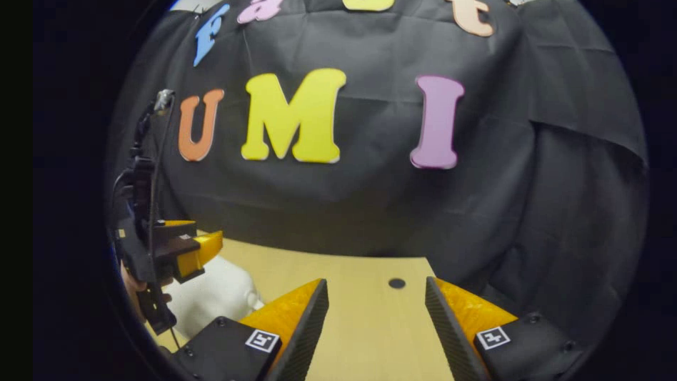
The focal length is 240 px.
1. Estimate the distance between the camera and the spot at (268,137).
78.6 cm.
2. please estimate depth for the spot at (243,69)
73.2 cm.
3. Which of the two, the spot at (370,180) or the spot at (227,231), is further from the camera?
The spot at (227,231).
